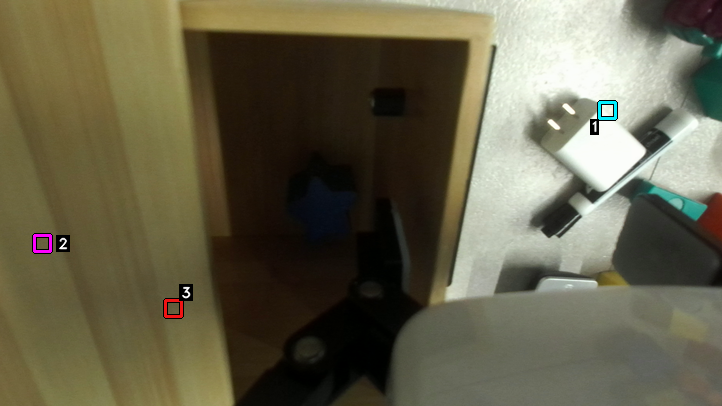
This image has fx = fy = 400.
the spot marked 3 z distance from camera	12.2 cm
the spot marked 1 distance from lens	27.8 cm
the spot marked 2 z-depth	10.7 cm
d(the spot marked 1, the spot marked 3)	29.2 cm
